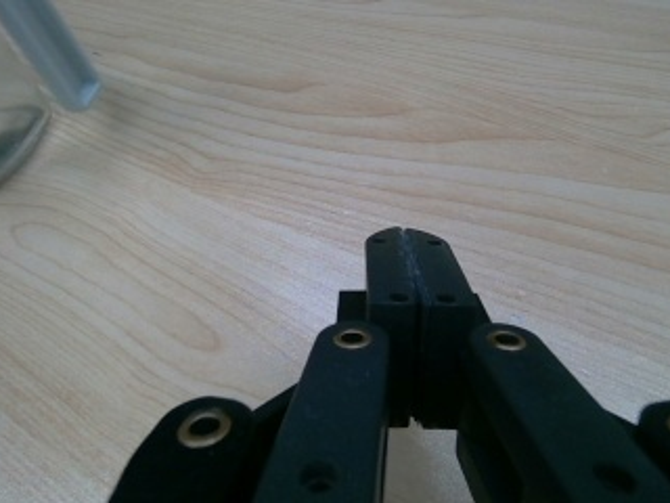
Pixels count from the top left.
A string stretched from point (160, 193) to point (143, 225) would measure 17 mm.
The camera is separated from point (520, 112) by 194 mm.
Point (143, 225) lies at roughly 178 mm from the camera.
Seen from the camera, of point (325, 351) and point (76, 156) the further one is point (76, 156).
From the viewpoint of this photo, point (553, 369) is 64 mm away.
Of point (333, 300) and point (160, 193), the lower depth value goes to point (333, 300).
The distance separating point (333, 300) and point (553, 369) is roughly 88 mm.
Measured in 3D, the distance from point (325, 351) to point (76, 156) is 189 mm.
